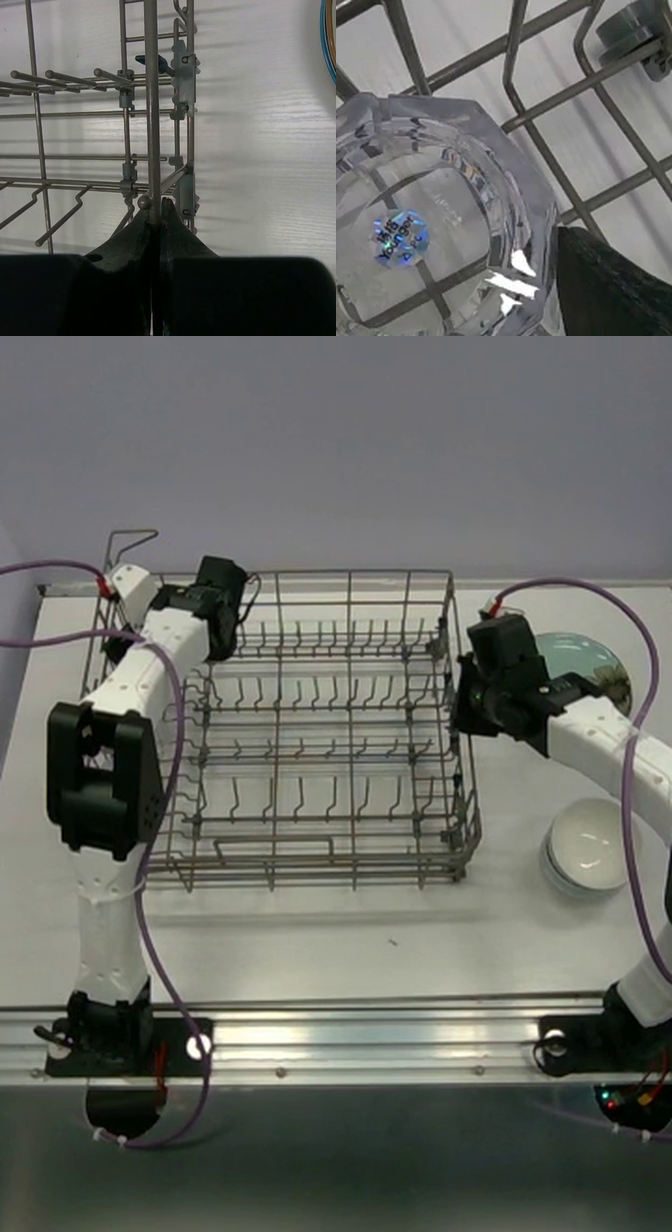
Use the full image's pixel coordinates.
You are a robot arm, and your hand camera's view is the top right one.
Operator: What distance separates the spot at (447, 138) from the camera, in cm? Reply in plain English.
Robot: Looking through the camera, the spot at (447, 138) is about 13.7 centimeters away.
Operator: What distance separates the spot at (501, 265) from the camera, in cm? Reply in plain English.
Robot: Looking through the camera, the spot at (501, 265) is about 13.4 centimeters away.
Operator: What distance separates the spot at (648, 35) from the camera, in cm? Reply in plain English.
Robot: Looking through the camera, the spot at (648, 35) is about 23.7 centimeters away.
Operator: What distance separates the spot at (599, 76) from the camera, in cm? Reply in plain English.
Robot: Looking through the camera, the spot at (599, 76) is about 23.4 centimeters away.
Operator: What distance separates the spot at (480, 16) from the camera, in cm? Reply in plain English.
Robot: Looking through the camera, the spot at (480, 16) is about 27.3 centimeters away.
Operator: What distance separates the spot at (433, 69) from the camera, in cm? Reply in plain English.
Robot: Looking through the camera, the spot at (433, 69) is about 27.0 centimeters away.
